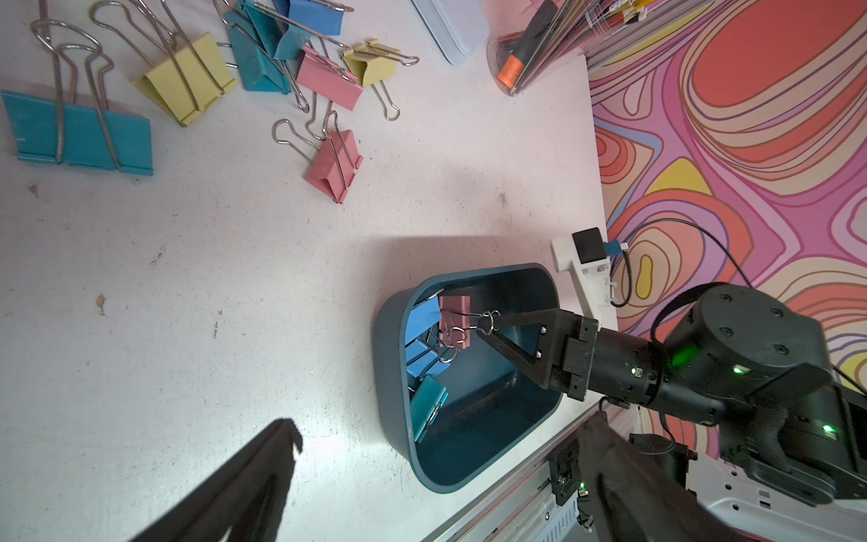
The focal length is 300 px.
Q1. what sideways move puts the gripper in line with the teal binder clip @ (113, 147) (centimetres)? Format: JSON Use signs: + is right.
A1. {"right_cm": -18.2}

Q2. Do you need to move left to be aligned with the yellow binder clip @ (185, 83)? Format: JSON
A2. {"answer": true}

Q3. In the camera on the hand, the teal binder clip @ (113, 147) is how much up or down from the gripper center line (centimetres)? Format: JSON Count down as positive.
A3. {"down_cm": -6.7}

Q4. Still short of the teal binder clip @ (113, 147) after the jaws advance 30 cm straight ahead? Format: JSON
A4. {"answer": false}

Q5. Along the gripper's pointing direction, how far is the fingertip plane from the yellow binder clip @ (185, 83) (centimetres)? Format: JSON
A5. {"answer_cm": 16.0}

